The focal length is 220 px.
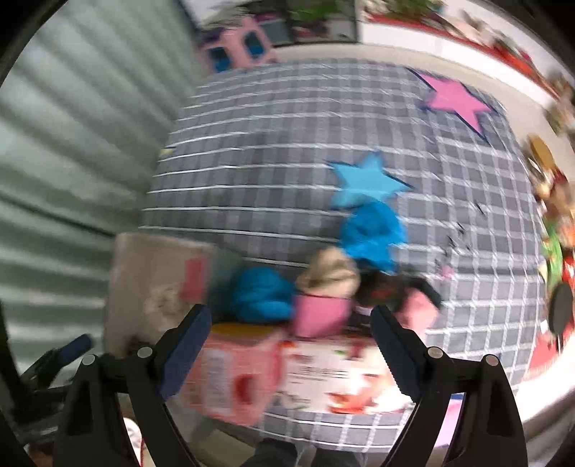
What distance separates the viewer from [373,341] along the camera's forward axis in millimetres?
220

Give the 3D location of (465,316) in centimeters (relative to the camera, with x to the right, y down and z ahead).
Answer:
(26.0, 10.5, 23.8)

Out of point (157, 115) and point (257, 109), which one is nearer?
point (257, 109)

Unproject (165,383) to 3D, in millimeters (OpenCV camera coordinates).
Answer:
(-44, 48, 57)

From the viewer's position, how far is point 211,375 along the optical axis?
15.3cm

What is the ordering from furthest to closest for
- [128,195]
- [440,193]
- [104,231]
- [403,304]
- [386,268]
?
[128,195]
[104,231]
[440,193]
[386,268]
[403,304]

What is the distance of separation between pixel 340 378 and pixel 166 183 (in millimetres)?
458

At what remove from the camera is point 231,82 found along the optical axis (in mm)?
423

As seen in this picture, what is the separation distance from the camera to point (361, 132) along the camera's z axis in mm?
329

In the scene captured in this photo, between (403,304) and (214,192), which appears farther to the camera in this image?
(214,192)

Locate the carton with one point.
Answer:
(252, 374)

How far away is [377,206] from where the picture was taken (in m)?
0.266

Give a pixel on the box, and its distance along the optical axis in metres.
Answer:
[144,287], 0.339 metres

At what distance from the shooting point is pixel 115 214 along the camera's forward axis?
72.6 centimetres

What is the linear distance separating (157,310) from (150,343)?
11.7 cm

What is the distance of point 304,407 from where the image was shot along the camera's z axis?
0.210 metres

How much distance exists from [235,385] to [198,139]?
45.0 centimetres

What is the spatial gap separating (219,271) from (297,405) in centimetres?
18.4

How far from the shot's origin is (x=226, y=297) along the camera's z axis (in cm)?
25.5

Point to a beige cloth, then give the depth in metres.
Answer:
(331, 277), 0.236 metres
